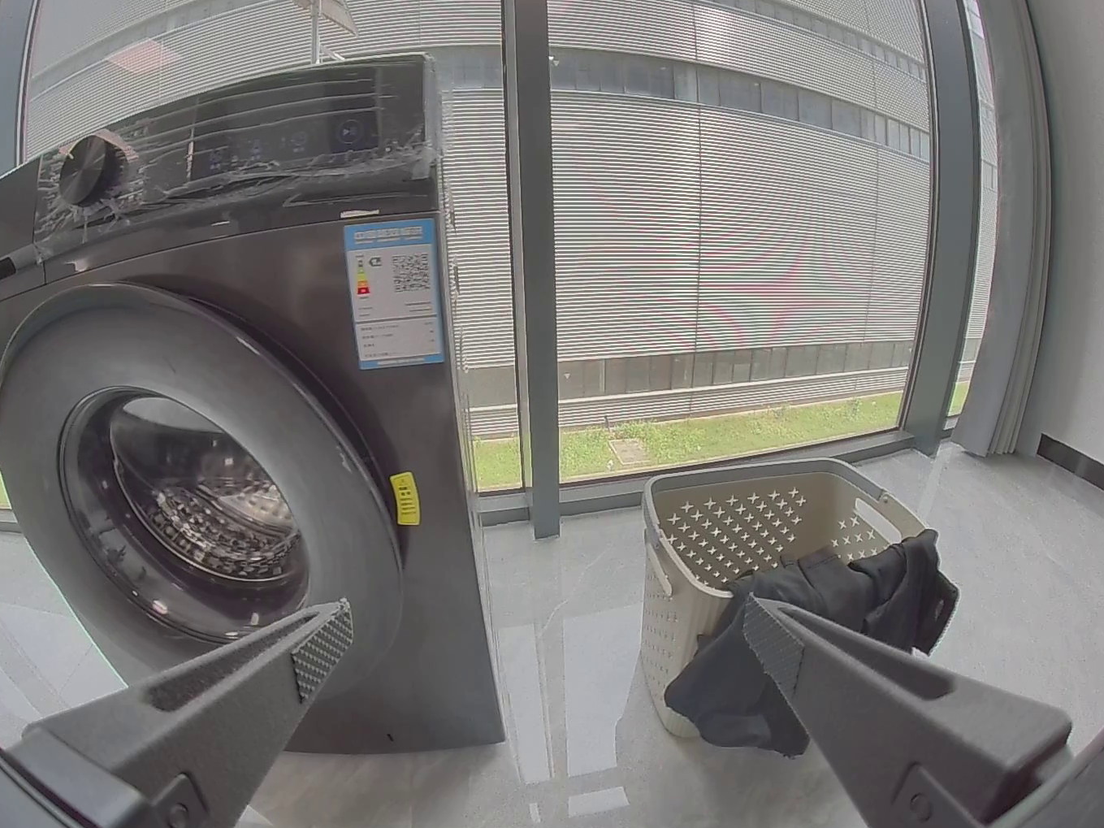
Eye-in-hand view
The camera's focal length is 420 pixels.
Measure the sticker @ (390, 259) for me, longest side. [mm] ~107mm
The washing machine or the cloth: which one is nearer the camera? the washing machine
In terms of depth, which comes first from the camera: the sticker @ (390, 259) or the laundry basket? the sticker
